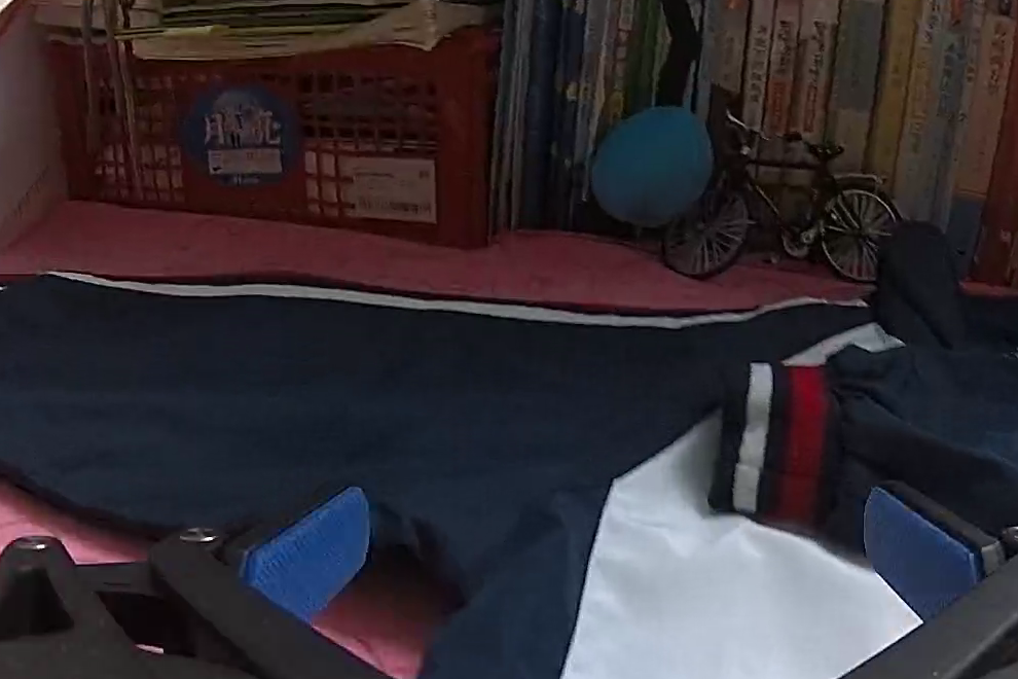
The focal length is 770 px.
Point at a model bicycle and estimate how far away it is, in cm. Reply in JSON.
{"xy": [838, 216], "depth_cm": 47.4}
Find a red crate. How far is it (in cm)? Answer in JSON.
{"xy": [364, 138], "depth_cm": 45.6}
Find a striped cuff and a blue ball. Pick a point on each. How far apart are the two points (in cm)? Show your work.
Striped cuff: at (775, 463), depth ≈ 25.1 cm
Blue ball: at (655, 161), depth ≈ 43.2 cm
Offset in the image plane ≈ 13.9 cm
Depth offset = 43.2 - 25.1 = 18.1 cm
Distance = √(offset in the image plane² + depth offset²) = √(13.9² + 18.1²) = 22.8 cm
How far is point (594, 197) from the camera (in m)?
0.467
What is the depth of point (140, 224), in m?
0.447
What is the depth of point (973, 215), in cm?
47.7
